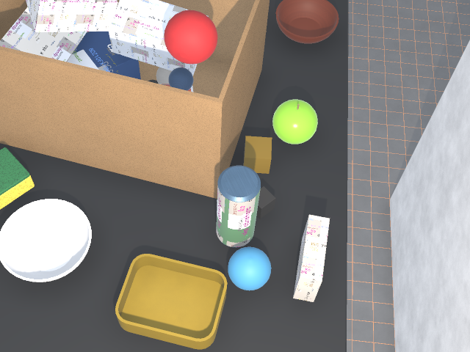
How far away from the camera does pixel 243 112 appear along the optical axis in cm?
93.3

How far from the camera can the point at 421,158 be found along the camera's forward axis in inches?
57.21

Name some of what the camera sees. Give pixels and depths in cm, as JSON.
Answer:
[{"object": "bowl", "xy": [45, 240], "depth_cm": 84.8}, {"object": "block", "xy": [265, 202], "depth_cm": 86.1}]

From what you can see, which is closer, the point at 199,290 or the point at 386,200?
the point at 199,290

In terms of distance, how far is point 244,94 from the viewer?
89.6 centimetres

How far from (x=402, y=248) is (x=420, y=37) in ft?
2.82

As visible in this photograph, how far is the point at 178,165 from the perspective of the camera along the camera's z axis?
85.1 centimetres

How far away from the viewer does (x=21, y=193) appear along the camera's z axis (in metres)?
0.88

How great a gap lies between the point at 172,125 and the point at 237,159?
184 millimetres

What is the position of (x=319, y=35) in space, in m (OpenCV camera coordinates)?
(0.146, -0.245, 1.078)

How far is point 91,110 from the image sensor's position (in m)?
0.80

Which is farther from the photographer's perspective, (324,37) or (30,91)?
(324,37)

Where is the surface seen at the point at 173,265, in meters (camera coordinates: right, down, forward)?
(-0.081, 0.119, 0.817)

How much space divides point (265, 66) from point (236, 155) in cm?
19.0

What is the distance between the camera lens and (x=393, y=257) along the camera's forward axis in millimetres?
1607

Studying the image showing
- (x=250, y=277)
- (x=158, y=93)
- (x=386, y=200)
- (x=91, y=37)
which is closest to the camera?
(x=158, y=93)

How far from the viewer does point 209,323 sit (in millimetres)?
796

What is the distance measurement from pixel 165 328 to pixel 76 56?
43.9 centimetres
